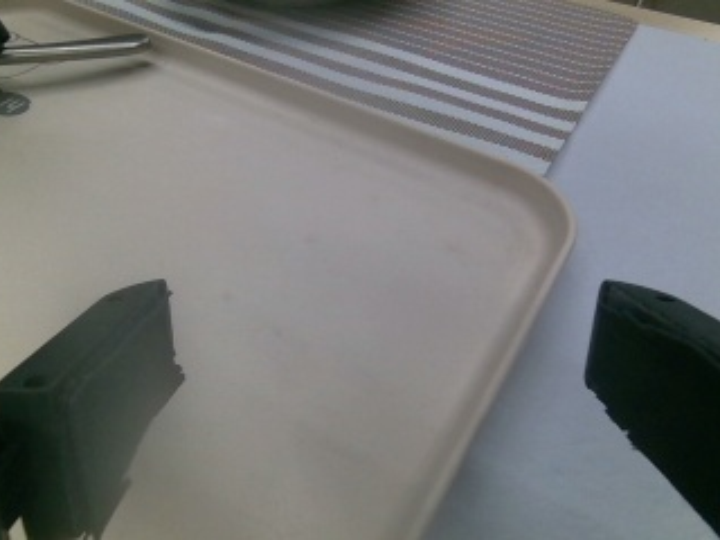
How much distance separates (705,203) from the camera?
21.1 centimetres

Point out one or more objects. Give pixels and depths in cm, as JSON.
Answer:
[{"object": "utensil", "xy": [86, 46], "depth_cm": 25.8}]

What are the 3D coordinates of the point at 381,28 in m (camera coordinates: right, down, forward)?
(0.013, -0.154, 0.312)

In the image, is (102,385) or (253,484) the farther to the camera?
(253,484)

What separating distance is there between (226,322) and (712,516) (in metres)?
0.126

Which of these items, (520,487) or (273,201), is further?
(273,201)

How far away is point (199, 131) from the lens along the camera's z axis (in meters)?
0.224

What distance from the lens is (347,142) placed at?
222 mm

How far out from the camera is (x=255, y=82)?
0.246 metres

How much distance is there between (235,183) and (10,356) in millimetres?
101

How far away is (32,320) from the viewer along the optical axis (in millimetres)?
151

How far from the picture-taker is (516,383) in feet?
0.491

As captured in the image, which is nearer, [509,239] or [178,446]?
[178,446]

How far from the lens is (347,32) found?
1.001ft

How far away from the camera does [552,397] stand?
147 mm

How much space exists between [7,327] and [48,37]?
0.728ft

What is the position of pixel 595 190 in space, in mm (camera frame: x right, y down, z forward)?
(100, -34, 213)
